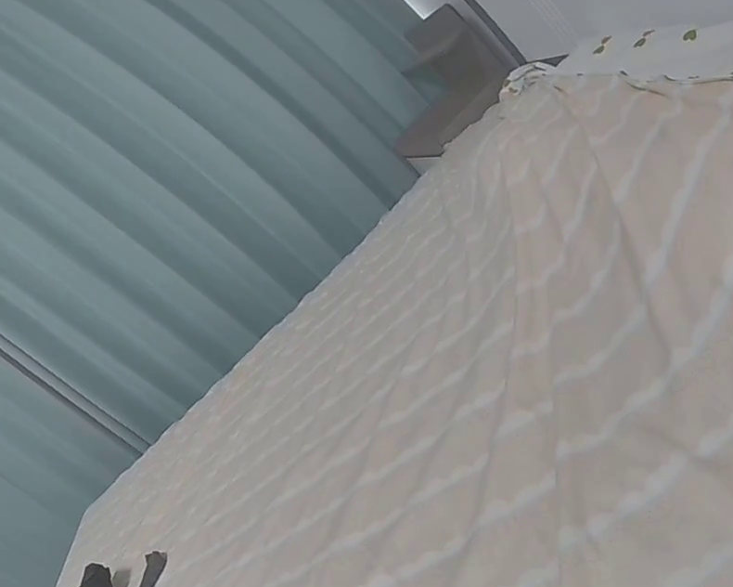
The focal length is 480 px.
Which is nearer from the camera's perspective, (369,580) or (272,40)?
(369,580)

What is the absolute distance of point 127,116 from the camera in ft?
4.478

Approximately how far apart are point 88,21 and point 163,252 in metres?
0.772

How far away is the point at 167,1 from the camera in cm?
132.8

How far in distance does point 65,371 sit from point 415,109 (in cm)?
150.6

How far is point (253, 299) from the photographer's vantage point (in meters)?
1.611

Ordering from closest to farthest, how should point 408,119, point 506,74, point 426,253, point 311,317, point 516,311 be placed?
point 516,311
point 426,253
point 311,317
point 506,74
point 408,119

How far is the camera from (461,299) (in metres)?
0.747

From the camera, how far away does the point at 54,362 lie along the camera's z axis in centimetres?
146.0

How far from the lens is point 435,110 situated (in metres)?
1.572

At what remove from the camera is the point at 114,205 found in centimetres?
141.5

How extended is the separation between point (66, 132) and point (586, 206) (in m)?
1.429

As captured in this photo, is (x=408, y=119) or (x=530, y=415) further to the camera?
(x=408, y=119)

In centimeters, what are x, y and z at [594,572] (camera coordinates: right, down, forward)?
(18.4, 18.9, 32.6)

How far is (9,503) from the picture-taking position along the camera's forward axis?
1.524m

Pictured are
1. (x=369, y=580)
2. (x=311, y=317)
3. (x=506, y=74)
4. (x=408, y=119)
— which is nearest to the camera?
(x=369, y=580)

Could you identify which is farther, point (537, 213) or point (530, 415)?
point (537, 213)

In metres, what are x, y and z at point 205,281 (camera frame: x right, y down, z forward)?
(-0.519, -0.051, 1.553)

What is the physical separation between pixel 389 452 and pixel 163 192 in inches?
46.97

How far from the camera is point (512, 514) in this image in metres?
0.415

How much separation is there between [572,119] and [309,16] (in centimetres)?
110.0

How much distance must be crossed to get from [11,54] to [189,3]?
0.575m

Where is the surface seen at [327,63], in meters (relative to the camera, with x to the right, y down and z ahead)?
(-0.085, -0.719, 1.523)
